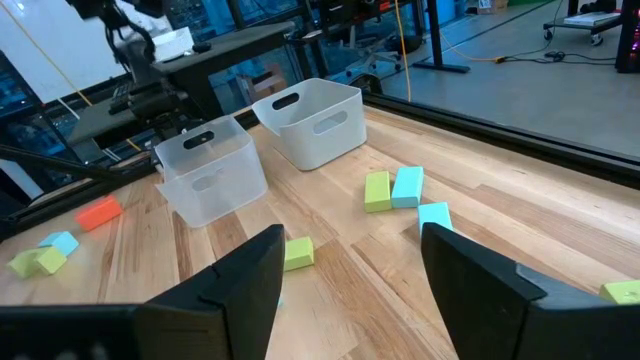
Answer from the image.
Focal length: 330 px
Input: Estimate how far point (109, 297) lies from point (338, 235) in the physical scene.
1. 126 mm
2. 282 mm
3. 85 mm
4. 189 mm
Output: 2. 282 mm
Input: Point (557, 71) vs point (388, 316): how much deeper into the scene is the first?
1. 4364 mm
2. 2233 mm
Output: 2. 2233 mm
Input: what is distance of point (564, 55) to the camera
1. 2707 mm
2. 4184 mm
Output: 1. 2707 mm
Input: distance camera point (280, 79)
1. 3405 mm
2. 5901 mm
Output: 1. 3405 mm
Input: Distance from camera: which is greater, point (338, 235) or point (140, 213)?
1. point (338, 235)
2. point (140, 213)
Output: 2. point (140, 213)
Input: Point (109, 297) is how far from the camera?
1. 181 mm
2. 41 mm
3. 86 mm
4. 380 mm
Output: 4. 380 mm
